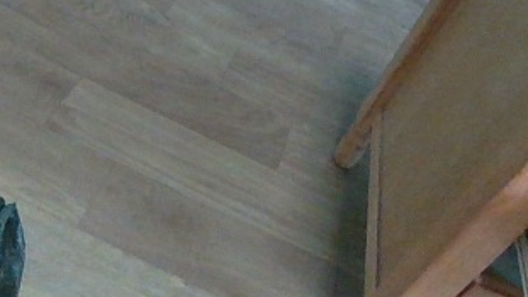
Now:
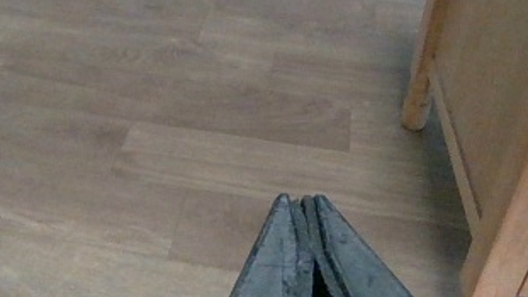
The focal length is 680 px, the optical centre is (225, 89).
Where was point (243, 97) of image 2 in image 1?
[194, 85]
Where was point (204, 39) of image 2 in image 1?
[173, 14]
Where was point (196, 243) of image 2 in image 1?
[107, 218]
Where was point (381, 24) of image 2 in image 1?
[343, 51]
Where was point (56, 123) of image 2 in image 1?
[6, 55]
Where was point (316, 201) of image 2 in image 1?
on the gripper
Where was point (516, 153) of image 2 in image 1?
[430, 246]
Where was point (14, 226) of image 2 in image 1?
out of view
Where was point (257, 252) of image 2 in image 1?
on the gripper
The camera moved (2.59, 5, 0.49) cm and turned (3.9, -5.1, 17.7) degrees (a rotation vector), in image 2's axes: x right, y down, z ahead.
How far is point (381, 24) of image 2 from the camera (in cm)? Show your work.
In image 1: (343, 51)
Lens distortion: small
Without the rotation = (343, 51) rotated by (-3.9, 5.1, -17.7) degrees = (395, 52)
Disparity in y = 52 - 24 = 28 px
Pixels from centre = 52 - 89 = -37 px
Depth = (focal length × move down - pixels from centre × move ahead) / disparity = (680 × 5 - (-37) × 0.49) / 28 = (3400 - (-18.13)) / 28 = 3418.13 / 28 = 122.1 cm
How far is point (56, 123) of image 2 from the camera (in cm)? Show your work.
In image 1: (6, 55)
Lens distortion: small
Without the rotation = (6, 55) rotated by (-3.9, 5.1, -17.7) degrees = (77, 158)
Disparity in y = 158 - 123 = 35 px
Pixels from centre = 158 - 89 = 69 px
Depth = (focal length × move down - pixels from centre × move ahead) / disparity = (680 × 5 - 69 × 0.49) / 35 = (3400 - 33.81) / 35 = 3366.19 / 35 = 96.2 cm
